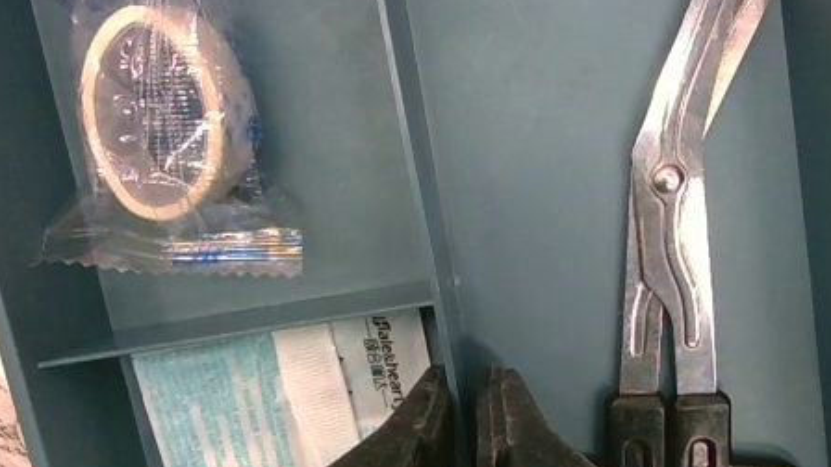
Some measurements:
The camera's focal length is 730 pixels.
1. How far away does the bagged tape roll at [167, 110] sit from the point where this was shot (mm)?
129
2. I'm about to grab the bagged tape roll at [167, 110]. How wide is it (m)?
0.029
